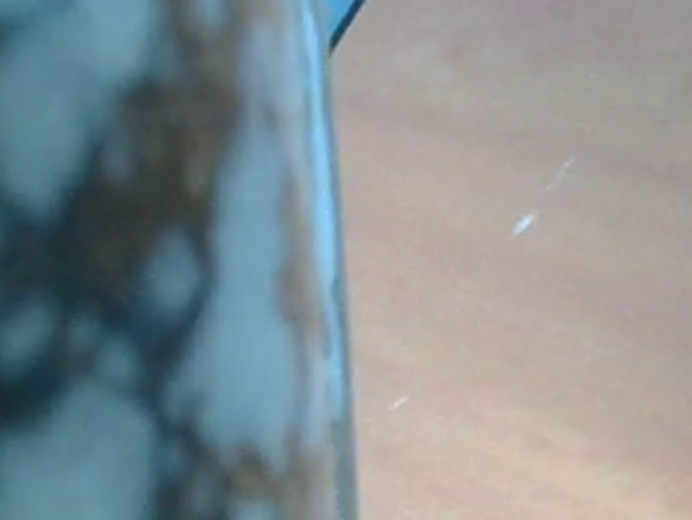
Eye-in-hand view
[request] Quick one: depth of the point at (667, 246)? [cm]
[reply] 47.1
[request] What is the distance between the point at (560, 296) and the point at (215, 469), measured point to point? [cm]
[reply] 44.3
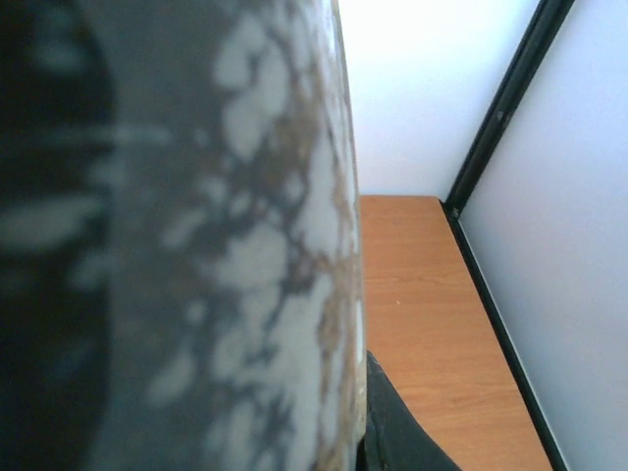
[request] Quick one: depth of the point at (238, 444)? [cm]
[reply] 5.1
[request] What is the distance between the point at (564, 265) and the point at (529, 366), measured point to point? [cm]
[reply] 16.8
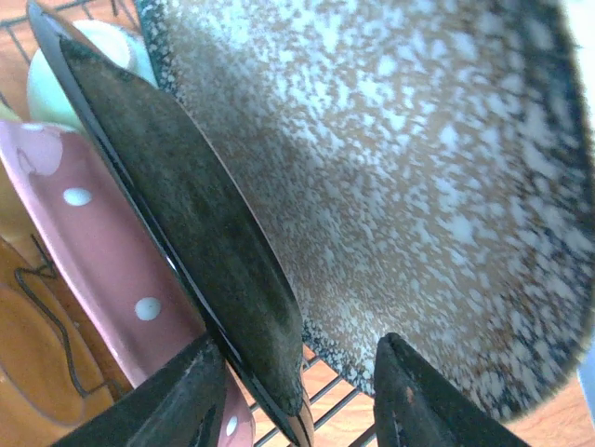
[request] Quick one: depth of the point at (506, 304)? [cm]
[reply] 10.2
[request] What is the distance between the point at (230, 280) and the point at (26, 59), measured point to point? [cm]
[reply] 33.7
